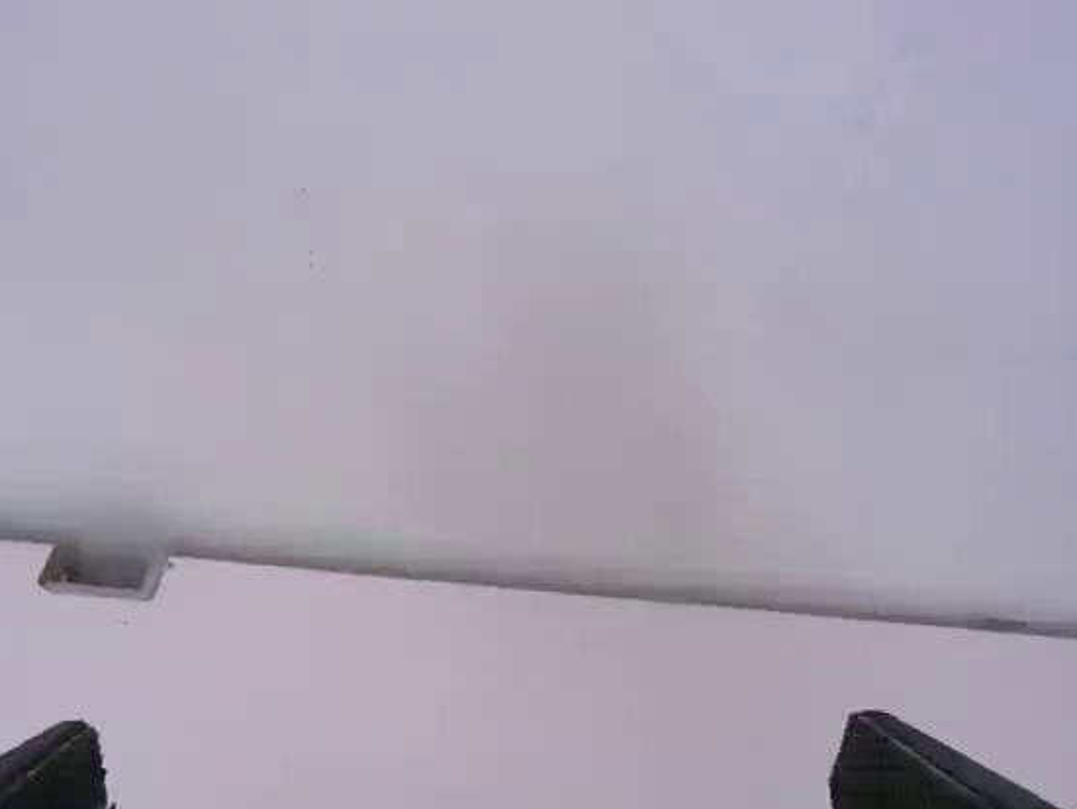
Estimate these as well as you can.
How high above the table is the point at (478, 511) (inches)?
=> 1.8
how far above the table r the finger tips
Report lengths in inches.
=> 11.6
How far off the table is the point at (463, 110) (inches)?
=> 10.7
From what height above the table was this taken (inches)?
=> 15.2
